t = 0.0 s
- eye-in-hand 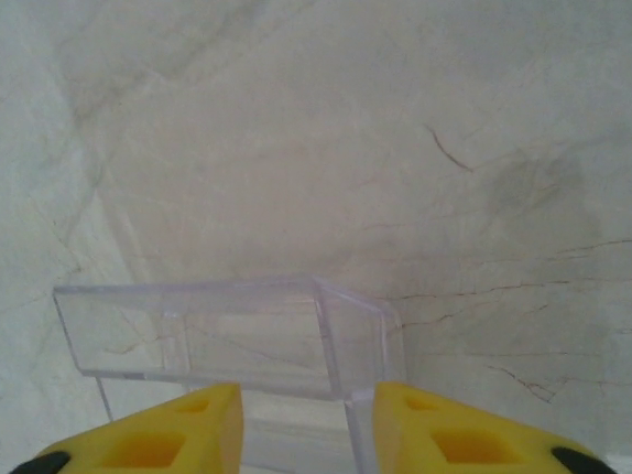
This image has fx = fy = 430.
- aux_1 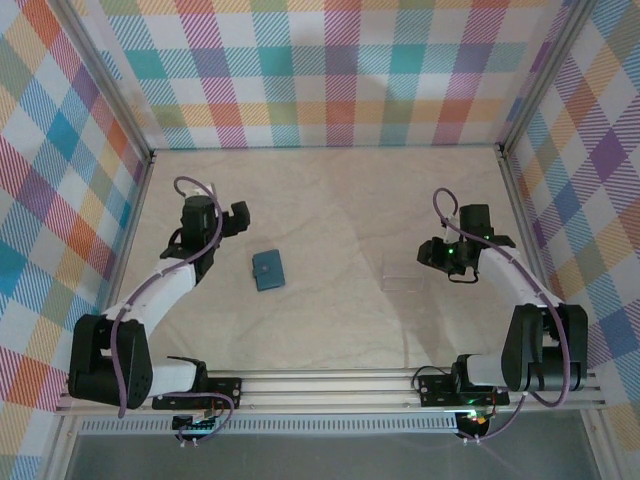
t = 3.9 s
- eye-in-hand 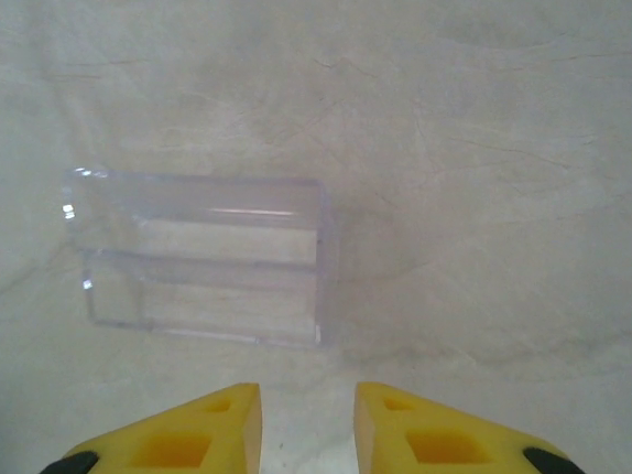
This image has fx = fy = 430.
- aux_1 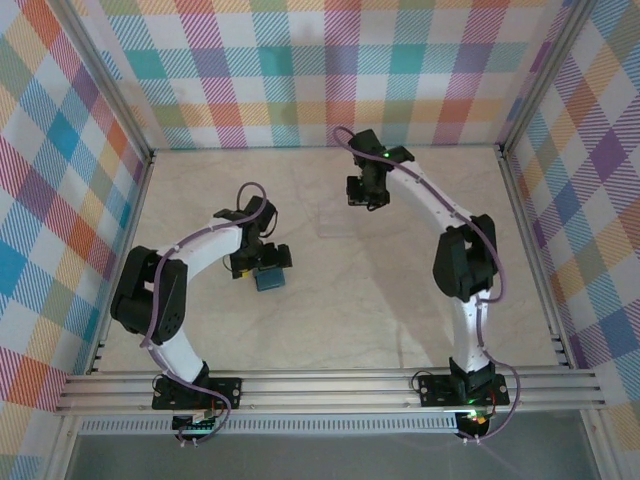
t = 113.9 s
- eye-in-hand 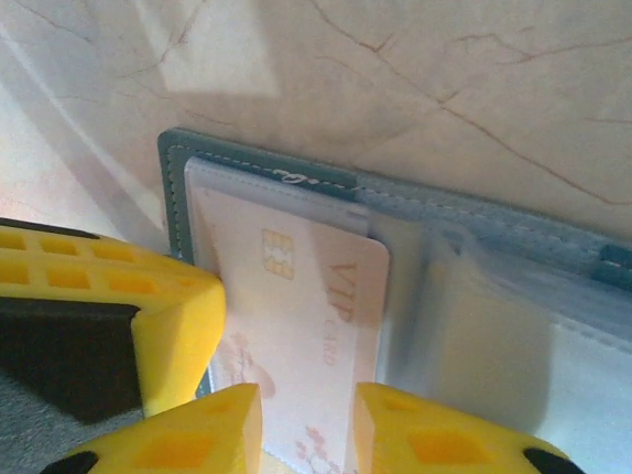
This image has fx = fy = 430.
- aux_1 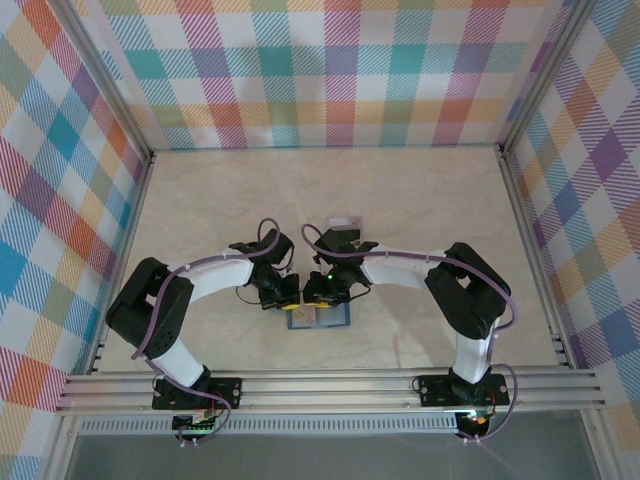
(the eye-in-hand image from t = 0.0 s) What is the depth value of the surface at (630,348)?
about 0.132m
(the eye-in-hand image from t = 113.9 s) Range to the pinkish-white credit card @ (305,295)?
about 0.102m
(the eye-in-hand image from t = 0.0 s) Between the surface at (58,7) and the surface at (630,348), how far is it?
about 0.291m
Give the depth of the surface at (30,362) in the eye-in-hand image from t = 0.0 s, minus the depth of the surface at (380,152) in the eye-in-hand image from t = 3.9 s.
0.052m
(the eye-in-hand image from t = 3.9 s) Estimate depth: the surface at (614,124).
about 0.195m
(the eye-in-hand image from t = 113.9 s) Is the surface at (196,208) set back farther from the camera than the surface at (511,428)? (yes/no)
yes
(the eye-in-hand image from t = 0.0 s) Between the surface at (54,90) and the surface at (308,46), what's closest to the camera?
the surface at (308,46)
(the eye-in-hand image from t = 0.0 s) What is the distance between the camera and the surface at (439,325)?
about 0.155m
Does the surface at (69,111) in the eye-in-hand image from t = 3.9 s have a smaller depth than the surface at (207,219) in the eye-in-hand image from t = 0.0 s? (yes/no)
no
